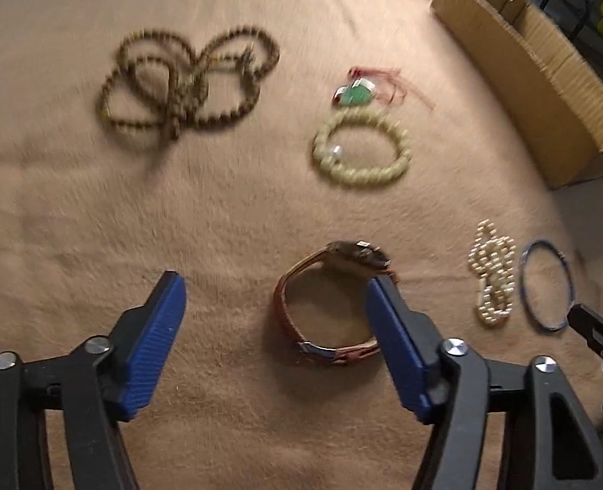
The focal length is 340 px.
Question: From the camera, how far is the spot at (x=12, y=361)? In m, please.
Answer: roughly 0.061 m

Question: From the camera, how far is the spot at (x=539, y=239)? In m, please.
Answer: roughly 0.208 m

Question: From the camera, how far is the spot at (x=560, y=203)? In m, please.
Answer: roughly 0.230 m

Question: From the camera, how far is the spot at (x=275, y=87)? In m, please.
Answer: roughly 0.204 m

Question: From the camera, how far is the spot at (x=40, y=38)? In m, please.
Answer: roughly 0.178 m

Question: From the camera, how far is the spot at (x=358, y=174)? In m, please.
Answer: roughly 0.190 m

